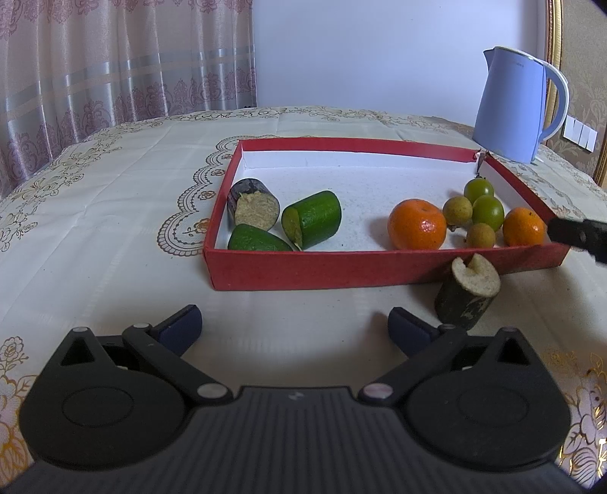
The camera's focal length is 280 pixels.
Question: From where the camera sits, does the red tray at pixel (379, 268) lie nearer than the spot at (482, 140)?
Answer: Yes.

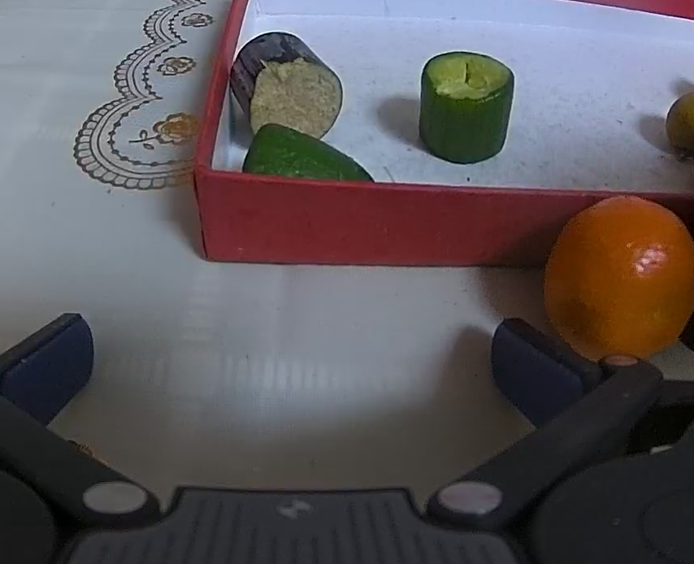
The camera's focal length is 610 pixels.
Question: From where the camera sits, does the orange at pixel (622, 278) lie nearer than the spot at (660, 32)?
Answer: Yes.

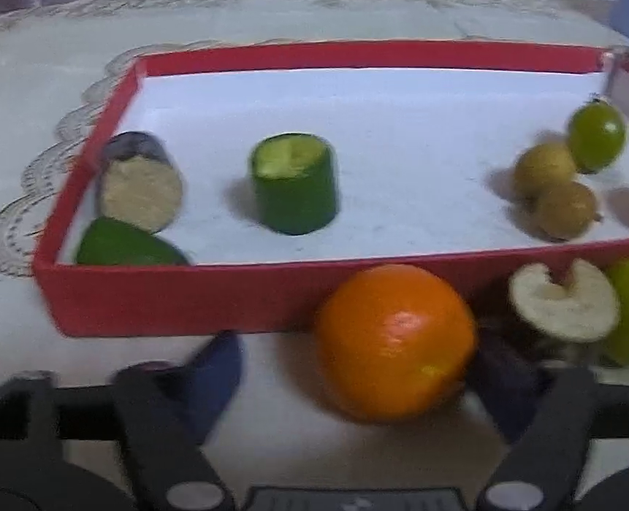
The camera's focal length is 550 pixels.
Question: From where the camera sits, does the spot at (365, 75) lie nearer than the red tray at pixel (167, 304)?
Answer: No.

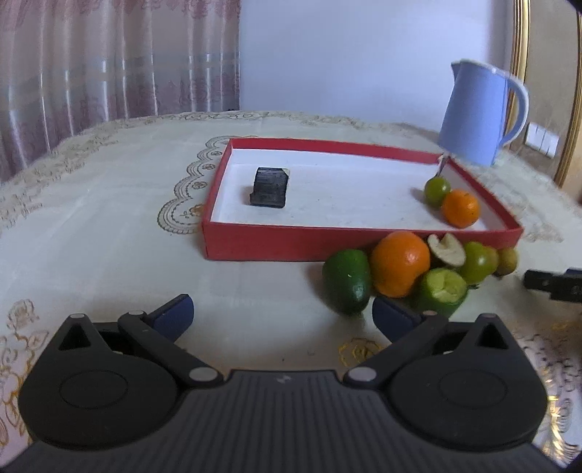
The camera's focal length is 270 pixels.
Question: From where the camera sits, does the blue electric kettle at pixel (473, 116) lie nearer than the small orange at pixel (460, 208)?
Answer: No.

